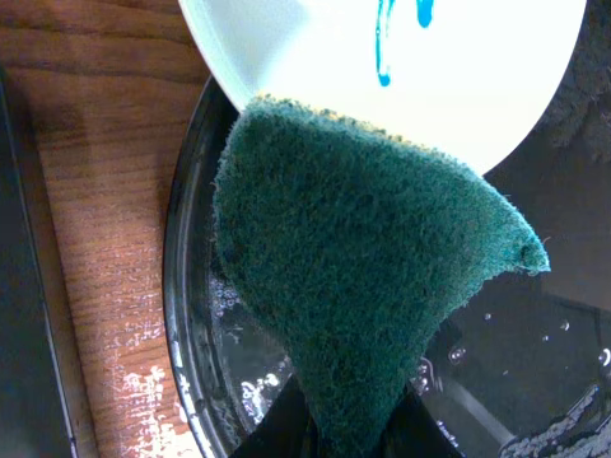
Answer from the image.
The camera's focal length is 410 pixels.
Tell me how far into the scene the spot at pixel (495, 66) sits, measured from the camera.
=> 7 inches from the camera.
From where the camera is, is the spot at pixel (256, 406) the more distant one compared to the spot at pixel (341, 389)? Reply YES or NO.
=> YES
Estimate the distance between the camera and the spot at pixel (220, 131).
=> 6 inches.
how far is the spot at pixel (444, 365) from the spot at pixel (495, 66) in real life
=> ~6 inches
